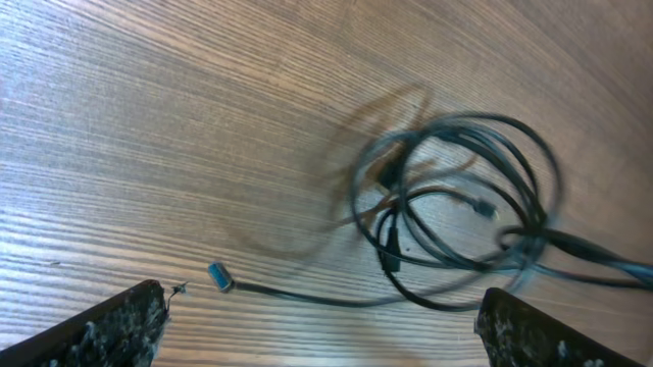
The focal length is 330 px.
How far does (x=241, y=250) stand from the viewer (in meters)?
0.261

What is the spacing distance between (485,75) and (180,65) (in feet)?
0.852

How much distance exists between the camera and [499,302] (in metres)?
0.086

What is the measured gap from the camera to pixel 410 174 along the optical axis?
0.304 meters

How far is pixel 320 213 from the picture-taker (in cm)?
27.9

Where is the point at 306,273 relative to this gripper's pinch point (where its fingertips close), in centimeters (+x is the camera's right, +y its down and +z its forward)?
(-1.7, 4.5, 19.6)

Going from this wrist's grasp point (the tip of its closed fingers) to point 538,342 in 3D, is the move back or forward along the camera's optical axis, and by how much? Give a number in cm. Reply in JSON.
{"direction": "back", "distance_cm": 2.4}

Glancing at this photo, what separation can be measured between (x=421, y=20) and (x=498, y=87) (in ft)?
0.357

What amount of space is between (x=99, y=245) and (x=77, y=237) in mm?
14

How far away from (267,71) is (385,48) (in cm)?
9.6

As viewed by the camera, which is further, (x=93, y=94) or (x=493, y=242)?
(x=493, y=242)

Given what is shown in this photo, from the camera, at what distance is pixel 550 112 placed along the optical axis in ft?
1.161

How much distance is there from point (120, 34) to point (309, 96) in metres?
0.123

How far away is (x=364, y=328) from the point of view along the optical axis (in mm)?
339

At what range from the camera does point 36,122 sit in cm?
18.8

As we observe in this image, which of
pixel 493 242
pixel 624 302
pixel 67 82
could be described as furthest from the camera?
pixel 624 302

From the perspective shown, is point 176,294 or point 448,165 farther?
point 448,165

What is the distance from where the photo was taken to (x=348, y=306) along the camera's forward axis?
0.322m

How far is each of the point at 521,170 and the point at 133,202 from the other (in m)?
0.374

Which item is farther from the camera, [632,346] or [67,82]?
[632,346]

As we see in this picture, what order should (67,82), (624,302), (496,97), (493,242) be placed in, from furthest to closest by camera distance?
1. (624,302)
2. (493,242)
3. (496,97)
4. (67,82)

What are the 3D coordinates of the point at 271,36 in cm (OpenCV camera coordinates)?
(-3.8, -10.1, 22.4)

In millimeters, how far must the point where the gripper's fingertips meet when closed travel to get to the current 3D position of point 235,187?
167

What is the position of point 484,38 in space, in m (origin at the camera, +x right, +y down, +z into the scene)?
(0.140, -0.131, 0.292)

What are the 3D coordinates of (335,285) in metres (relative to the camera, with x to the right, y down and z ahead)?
(0.007, 0.094, 0.308)

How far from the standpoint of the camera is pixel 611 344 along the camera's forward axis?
0.595 meters

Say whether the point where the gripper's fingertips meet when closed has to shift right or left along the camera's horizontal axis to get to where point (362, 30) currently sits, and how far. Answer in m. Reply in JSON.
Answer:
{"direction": "right", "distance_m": 0.028}
